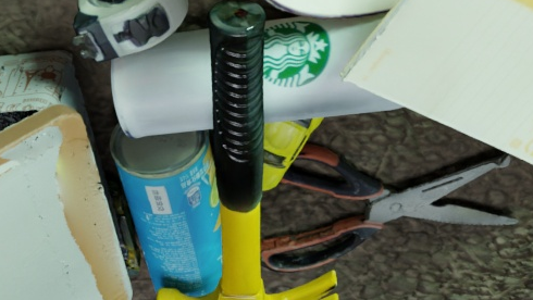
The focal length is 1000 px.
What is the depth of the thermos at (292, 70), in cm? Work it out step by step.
Opposite edges: (111, 66), (366, 38)
Real size across the line of sight ~ 16.0 cm
Apparent size = sqrt((366 - 111)**2 + (66 - 38)**2) = 257 px
Depth = focal length * real size / apparent size = 1000 * 16.0 / 257 = 62.3 cm
